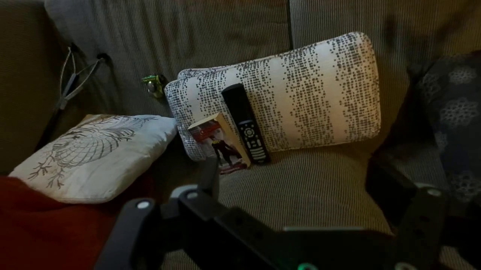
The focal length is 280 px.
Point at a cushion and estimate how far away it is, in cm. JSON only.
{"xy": [307, 98], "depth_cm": 67.5}
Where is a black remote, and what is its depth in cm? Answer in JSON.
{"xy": [246, 122], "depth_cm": 71.0}
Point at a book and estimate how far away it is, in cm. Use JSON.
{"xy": [222, 144], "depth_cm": 75.1}
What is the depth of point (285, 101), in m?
0.685
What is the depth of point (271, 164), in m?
0.753
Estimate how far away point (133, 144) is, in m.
0.811
